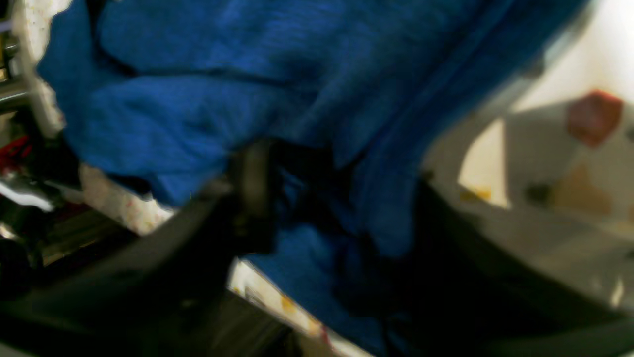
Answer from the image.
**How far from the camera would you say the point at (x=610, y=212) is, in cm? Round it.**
7 cm.

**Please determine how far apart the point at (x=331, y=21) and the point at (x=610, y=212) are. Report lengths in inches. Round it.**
4 in.

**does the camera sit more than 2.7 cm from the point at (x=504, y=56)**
Yes.

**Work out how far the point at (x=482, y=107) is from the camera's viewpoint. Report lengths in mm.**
73 mm.

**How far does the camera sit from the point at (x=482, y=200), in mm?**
85 mm.

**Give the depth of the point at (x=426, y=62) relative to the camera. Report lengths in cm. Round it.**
7 cm.

